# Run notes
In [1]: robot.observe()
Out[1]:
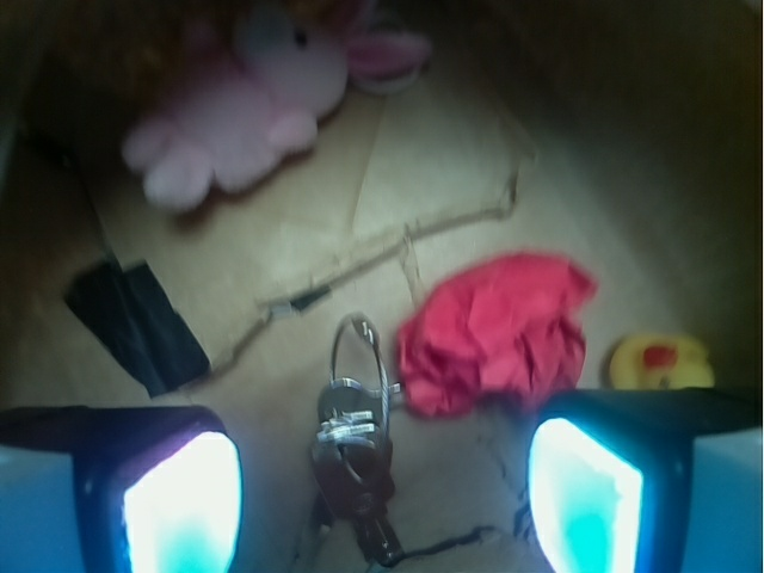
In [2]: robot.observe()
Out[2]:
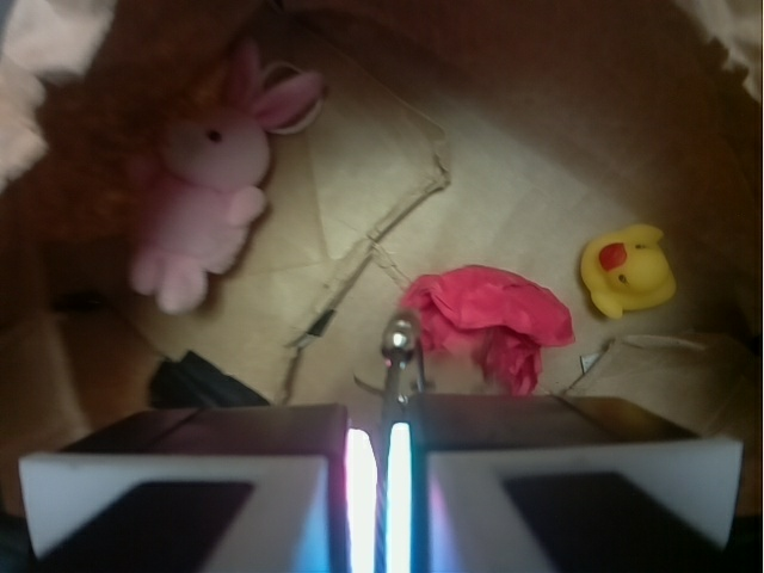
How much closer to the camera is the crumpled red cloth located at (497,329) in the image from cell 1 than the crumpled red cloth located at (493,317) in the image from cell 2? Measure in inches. 1.0 inches
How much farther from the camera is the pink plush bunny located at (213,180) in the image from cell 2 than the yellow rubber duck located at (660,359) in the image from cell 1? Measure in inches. 1.1 inches
